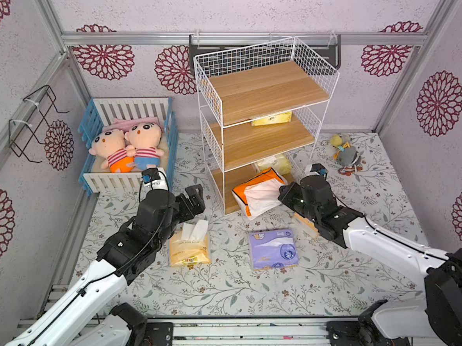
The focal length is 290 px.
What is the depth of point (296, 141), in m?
0.868
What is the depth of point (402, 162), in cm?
112.4
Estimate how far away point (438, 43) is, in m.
0.934
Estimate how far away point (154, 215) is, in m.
0.537
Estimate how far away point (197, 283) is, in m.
0.849
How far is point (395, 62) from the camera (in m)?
1.053
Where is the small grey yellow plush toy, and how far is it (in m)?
(346, 155), 1.086 m
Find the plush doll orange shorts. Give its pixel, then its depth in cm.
(111, 145), 102.0 cm
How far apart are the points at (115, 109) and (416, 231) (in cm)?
113.2
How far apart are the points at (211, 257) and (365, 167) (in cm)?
68.6
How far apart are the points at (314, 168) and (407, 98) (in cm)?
58.8
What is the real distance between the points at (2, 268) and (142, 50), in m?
0.756
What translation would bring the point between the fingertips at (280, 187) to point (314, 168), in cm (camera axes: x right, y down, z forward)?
7.8, -5.9, -8.2
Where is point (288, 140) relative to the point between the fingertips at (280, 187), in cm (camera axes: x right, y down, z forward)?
2.0, -14.1, -1.7
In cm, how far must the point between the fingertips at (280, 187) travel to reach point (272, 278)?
27.1
